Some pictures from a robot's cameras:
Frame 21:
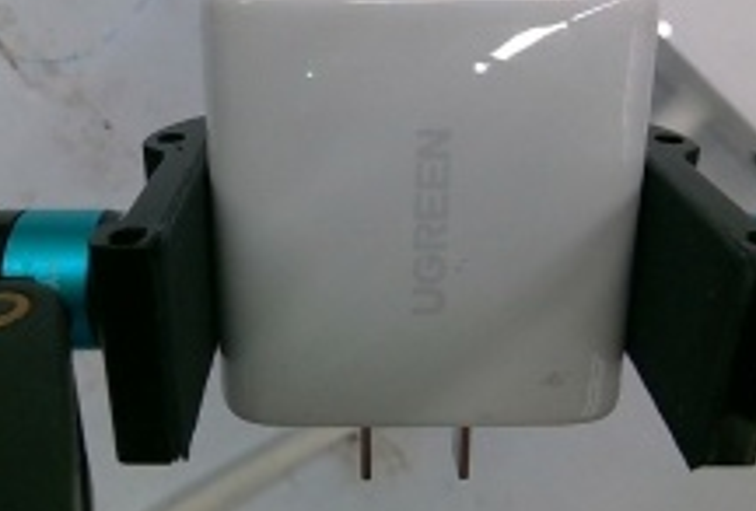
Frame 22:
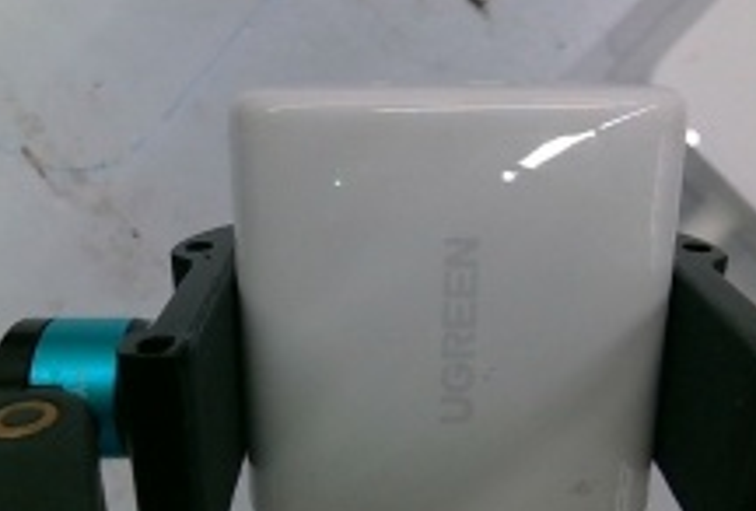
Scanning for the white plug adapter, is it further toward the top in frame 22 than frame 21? no
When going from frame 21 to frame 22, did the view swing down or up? up
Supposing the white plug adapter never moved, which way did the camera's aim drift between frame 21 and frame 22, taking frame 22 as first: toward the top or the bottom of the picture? the bottom
